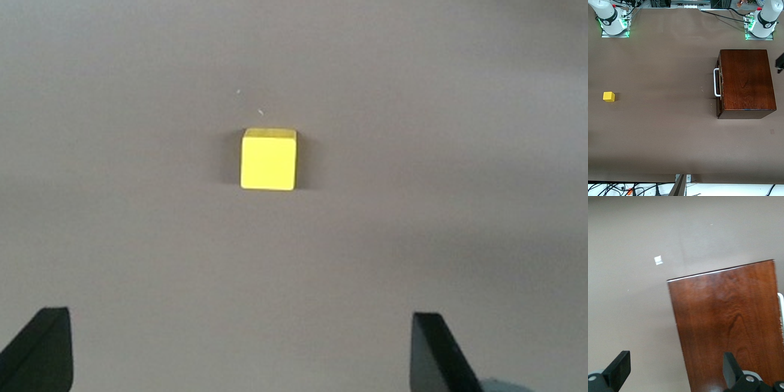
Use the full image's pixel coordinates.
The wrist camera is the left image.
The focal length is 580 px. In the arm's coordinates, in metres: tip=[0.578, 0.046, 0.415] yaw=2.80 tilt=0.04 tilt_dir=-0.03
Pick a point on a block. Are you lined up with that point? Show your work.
Block: pixel (268, 159)
Going straight down, the gripper lands at: (285, 121)
Offset right in the picture: about -0.015 m
Offset up in the picture: about -0.027 m
Picture right, in the arm's axes = (cos(yaw), sin(yaw)) = (cos(2.80), sin(2.80)) = (-0.942, 0.335)
Picture up, in the arm's axes = (-sin(yaw), cos(yaw)) = (-0.335, -0.942)
Move = offset right * picture right + offset up * picture up = -0.015 * (-0.942, 0.335) + (-0.027) * (-0.335, -0.942) = (0.023, 0.020) m
Target = tip + move = (0.578, 0.046) + (0.023, 0.020) = (0.601, 0.066) m
Distance to move = sqrt(0.023^2 + 0.020^2) = 0.030 m
Lined up (within 0.02 m)? 0.030 >= 0.02, so no
